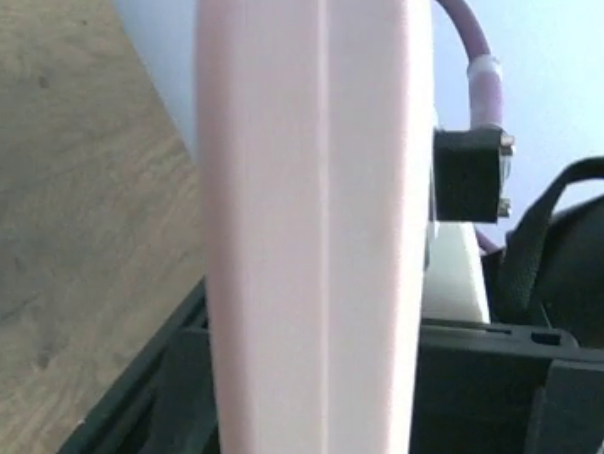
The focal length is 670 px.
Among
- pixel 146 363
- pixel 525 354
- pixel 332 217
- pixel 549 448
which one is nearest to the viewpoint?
pixel 332 217

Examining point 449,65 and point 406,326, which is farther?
point 449,65

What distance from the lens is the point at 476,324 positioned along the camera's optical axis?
0.629ft

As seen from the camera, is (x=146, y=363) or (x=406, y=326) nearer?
(x=406, y=326)

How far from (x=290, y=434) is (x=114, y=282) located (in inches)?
17.59

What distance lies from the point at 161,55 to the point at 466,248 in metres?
0.555

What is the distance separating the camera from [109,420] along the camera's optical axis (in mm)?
411

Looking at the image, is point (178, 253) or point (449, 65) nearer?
point (178, 253)

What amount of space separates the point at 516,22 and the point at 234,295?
625 millimetres

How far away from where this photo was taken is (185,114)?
2.276ft

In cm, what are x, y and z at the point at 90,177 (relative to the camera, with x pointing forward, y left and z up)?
(49.4, 15.6, 3.6)

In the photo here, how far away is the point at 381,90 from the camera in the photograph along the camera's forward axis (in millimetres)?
40

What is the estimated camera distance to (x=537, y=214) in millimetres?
254

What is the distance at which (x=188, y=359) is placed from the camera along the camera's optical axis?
0.577ft

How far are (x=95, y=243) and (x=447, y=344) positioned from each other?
1.145ft

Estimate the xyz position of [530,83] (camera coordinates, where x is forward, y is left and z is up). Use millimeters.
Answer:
(623, -208, 129)

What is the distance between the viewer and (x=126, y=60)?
2.002 feet

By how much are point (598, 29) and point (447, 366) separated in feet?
1.710

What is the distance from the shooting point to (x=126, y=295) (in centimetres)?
47.7

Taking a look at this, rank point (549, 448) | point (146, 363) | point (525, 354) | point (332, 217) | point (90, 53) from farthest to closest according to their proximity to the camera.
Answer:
point (90, 53), point (146, 363), point (525, 354), point (549, 448), point (332, 217)

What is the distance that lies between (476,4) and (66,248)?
41.0 cm

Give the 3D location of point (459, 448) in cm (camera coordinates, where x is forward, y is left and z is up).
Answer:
(17.7, -4.3, -6.1)

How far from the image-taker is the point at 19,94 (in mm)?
457
